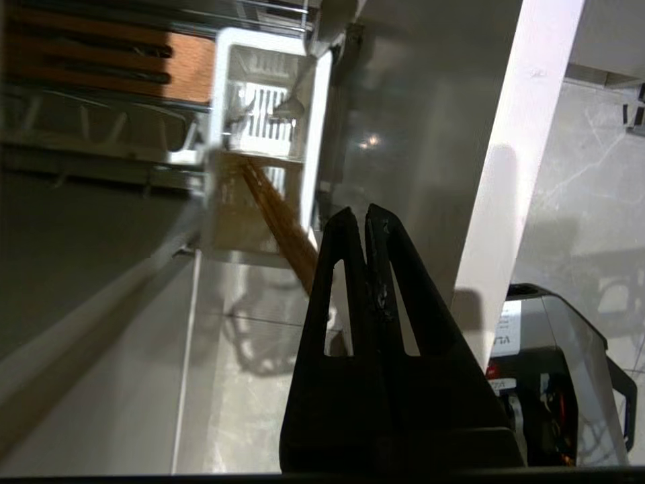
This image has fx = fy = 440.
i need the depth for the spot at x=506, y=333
70.4 centimeters
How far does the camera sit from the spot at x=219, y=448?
102.2 centimeters
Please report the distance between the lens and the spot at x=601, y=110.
90.0 centimeters
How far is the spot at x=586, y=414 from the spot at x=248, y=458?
73.6 centimeters
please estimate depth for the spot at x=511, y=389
74.4 centimeters
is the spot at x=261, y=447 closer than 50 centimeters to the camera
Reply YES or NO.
NO
